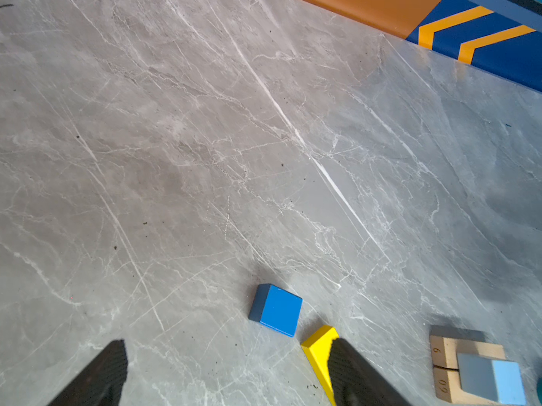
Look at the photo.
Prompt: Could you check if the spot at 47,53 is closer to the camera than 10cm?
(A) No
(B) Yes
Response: A

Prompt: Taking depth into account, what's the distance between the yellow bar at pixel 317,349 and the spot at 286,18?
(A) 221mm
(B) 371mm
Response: B

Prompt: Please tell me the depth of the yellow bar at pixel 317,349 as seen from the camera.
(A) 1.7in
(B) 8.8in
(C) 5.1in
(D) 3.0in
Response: B

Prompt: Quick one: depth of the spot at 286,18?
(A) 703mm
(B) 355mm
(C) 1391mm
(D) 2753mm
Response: B

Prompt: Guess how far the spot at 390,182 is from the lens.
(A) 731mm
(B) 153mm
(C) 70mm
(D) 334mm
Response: D

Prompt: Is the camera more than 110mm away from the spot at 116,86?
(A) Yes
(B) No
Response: A

